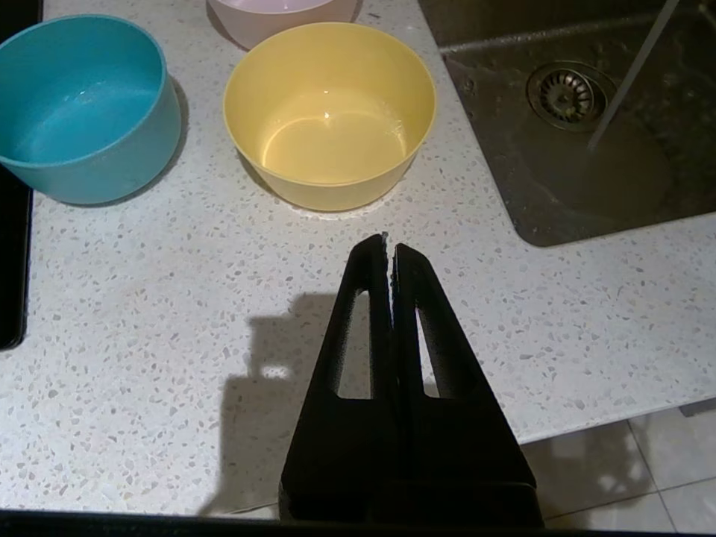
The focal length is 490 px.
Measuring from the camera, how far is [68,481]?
0.23 meters

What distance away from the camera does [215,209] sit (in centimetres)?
29.2

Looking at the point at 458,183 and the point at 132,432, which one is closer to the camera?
the point at 132,432

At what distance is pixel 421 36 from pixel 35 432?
343 millimetres

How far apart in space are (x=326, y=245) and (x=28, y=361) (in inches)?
6.75

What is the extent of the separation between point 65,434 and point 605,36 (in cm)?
43.0

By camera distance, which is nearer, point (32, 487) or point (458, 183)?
point (32, 487)

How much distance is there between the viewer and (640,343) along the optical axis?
0.26 metres

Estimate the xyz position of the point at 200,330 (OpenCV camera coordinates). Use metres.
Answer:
(-0.084, 0.033, 0.259)

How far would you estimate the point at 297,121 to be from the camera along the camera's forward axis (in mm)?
327

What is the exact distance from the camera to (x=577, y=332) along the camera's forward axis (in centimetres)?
26.2

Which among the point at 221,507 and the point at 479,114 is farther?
the point at 479,114

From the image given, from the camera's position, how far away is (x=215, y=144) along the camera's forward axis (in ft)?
1.02

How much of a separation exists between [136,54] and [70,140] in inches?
2.75

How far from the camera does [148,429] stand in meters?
0.24

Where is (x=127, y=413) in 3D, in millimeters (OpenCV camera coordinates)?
(-115, 73, 239)

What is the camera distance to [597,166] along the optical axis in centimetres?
31.2

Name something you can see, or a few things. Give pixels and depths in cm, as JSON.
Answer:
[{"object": "yellow bowl", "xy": [330, 112], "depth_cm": 32.7}]
